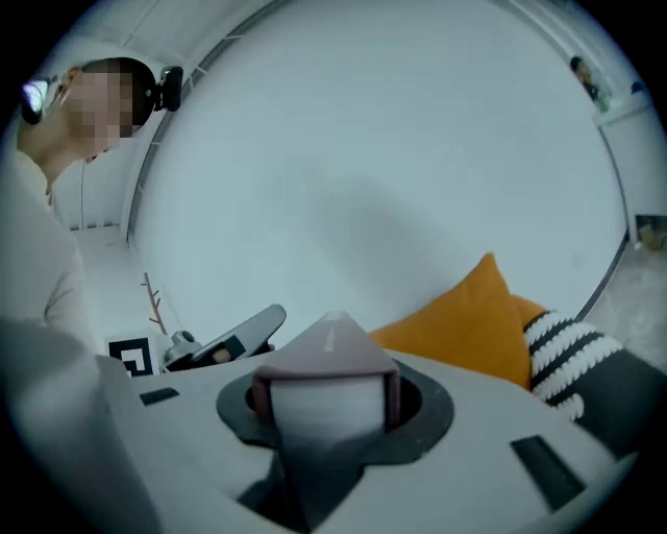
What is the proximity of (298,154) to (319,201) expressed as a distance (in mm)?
198

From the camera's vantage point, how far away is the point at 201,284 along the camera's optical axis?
2.254 ft

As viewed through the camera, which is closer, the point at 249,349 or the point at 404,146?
the point at 249,349

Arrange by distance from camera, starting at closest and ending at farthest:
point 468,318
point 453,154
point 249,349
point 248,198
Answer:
point 249,349 → point 468,318 → point 453,154 → point 248,198

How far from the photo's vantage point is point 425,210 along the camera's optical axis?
0.42 meters

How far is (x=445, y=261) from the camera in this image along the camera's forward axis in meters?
0.43

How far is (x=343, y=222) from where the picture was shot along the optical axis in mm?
486

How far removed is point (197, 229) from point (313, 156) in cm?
67.8

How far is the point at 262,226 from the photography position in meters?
0.56

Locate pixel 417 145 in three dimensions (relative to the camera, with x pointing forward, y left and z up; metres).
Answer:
(0.386, -0.254, 0.378)

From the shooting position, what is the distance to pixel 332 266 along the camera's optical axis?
0.52 m

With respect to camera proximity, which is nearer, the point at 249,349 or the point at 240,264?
the point at 249,349

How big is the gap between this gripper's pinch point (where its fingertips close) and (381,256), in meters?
0.41

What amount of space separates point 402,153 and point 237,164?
655mm

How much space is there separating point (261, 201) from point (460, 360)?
75.6 cm

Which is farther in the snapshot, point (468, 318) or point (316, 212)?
point (316, 212)

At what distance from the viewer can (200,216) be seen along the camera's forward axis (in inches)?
24.72

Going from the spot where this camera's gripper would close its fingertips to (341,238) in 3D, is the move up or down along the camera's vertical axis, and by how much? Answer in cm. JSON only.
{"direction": "up", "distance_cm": 14.4}

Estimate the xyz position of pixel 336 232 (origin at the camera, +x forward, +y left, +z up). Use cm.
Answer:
(49.6, -0.1, 11.2)

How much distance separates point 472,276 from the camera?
10.89 inches

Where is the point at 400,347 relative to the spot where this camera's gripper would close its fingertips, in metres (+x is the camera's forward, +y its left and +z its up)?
(0.200, -0.148, -0.123)

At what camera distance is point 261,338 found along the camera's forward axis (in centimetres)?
13.5

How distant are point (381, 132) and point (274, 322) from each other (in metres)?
0.59

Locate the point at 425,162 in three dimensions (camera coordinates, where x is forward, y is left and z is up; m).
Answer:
(0.392, -0.276, 0.321)

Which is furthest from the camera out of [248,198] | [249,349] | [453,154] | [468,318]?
[248,198]

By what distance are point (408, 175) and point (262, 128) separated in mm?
603

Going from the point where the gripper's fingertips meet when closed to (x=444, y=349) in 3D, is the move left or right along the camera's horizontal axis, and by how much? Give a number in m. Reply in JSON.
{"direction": "right", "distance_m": 0.227}
